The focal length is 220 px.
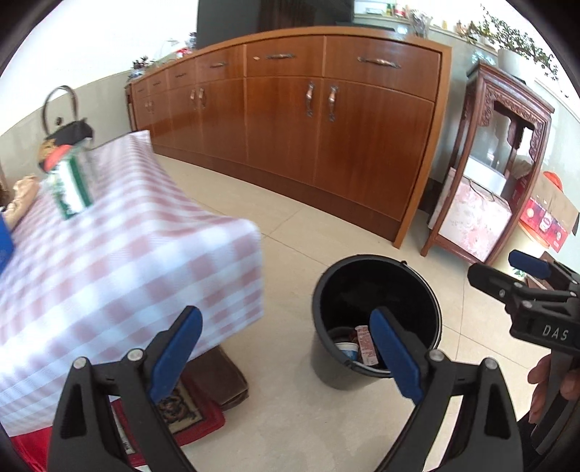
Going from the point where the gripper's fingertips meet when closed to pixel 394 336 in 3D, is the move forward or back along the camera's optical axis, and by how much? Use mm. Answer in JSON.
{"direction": "back", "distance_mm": 50}

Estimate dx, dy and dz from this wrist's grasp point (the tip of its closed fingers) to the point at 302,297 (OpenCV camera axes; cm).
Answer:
(5.3, 10.7, 49.3)

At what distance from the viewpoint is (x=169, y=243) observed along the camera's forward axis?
0.380 feet

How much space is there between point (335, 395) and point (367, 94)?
0.842m

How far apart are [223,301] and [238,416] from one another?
1.334 feet

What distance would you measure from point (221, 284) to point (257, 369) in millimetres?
421

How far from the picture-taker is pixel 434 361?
60mm

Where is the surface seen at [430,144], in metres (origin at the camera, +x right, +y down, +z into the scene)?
(0.445, -0.312, 0.510)

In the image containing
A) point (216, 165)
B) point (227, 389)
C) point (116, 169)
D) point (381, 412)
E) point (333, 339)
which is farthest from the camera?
point (216, 165)

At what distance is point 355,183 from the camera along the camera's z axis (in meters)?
0.764

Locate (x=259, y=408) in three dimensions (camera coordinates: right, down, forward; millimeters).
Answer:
(-53, 354, 395)

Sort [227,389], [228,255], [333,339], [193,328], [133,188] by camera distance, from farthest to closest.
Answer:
[333,339], [227,389], [133,188], [228,255], [193,328]

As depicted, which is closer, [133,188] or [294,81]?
[133,188]

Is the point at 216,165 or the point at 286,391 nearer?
the point at 286,391

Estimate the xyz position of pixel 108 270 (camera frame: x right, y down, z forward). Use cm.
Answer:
(-10.0, 1.3, 9.7)

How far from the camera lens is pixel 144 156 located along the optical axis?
10.76 inches

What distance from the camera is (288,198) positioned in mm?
1018

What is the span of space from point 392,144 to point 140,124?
83.93 inches

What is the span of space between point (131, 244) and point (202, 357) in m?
0.218

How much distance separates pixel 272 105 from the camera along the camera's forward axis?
0.767 meters

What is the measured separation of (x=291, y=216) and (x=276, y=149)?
304 millimetres

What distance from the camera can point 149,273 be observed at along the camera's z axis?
10.5 centimetres

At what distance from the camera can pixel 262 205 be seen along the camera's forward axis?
38.04 inches

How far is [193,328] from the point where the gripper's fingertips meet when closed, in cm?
5.5

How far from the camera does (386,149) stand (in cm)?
61.4

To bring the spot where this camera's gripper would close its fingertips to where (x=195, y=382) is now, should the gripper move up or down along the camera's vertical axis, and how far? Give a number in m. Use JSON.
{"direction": "down", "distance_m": 0.165}

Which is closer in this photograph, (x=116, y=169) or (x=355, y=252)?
(x=116, y=169)
